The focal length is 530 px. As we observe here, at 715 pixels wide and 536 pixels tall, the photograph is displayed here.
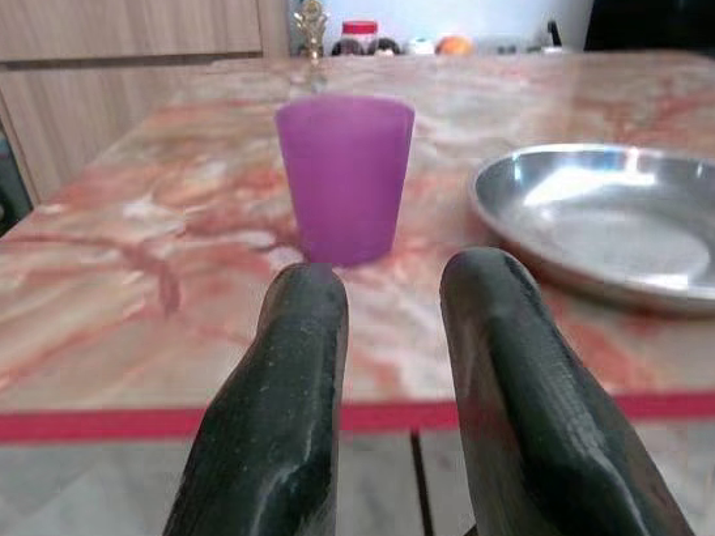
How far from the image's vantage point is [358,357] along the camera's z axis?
0.24 meters

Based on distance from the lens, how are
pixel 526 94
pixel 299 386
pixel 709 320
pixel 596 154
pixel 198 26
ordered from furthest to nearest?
1. pixel 198 26
2. pixel 526 94
3. pixel 596 154
4. pixel 709 320
5. pixel 299 386

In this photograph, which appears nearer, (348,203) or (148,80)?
(348,203)

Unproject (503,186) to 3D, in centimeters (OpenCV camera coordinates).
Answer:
(9.8, -5.5, 35.3)

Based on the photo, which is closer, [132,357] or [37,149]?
[132,357]

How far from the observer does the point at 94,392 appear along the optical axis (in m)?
0.22

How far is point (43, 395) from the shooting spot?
0.22 meters

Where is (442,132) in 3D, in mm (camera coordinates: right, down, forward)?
(86, -136, 532)

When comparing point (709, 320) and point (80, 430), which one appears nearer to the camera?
point (80, 430)

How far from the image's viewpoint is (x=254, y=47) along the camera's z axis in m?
1.05

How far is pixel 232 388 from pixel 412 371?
17.2 centimetres

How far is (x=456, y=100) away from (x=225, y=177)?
0.35 meters

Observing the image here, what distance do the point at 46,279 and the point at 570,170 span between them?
346mm

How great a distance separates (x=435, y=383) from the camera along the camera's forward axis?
224 millimetres

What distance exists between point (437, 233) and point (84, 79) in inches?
40.13

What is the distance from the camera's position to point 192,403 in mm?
218

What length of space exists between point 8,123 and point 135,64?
12.35 inches

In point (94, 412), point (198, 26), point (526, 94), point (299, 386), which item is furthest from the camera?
point (198, 26)

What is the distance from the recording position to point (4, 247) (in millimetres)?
339

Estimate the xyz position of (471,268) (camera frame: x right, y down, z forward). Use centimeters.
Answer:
(2.1, 0.0, 9.9)

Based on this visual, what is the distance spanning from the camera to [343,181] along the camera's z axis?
0.890 ft

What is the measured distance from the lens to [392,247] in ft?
1.07
